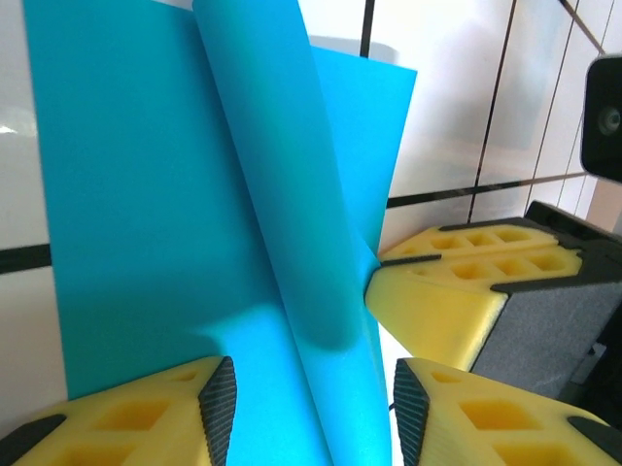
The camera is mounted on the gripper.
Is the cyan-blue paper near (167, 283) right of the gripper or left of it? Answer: left
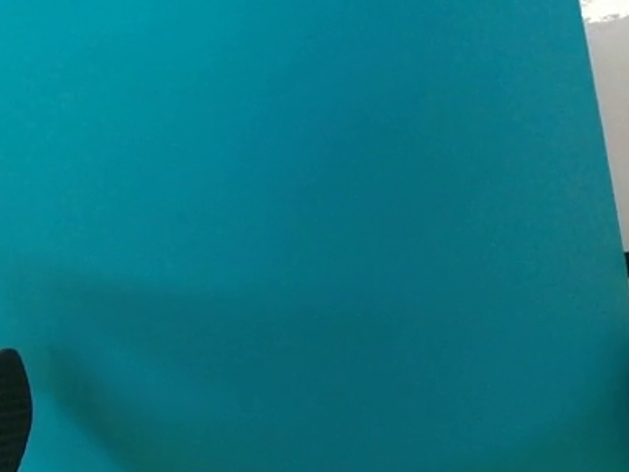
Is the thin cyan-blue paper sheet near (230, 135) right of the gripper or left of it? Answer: left
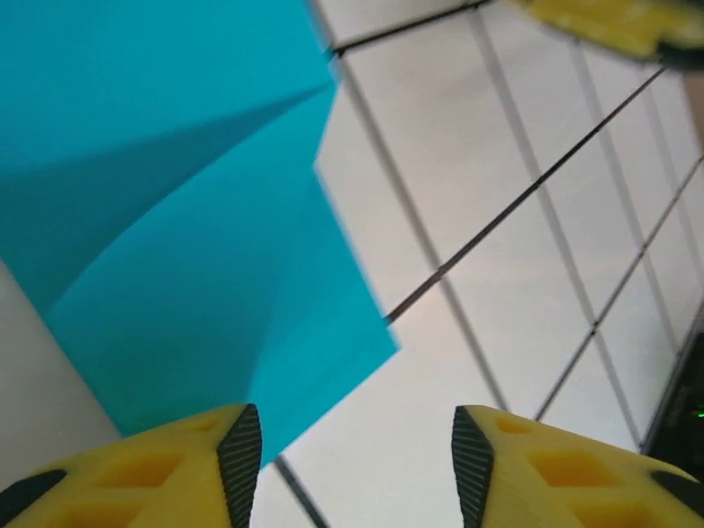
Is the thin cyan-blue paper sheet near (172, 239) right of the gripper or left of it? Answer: left
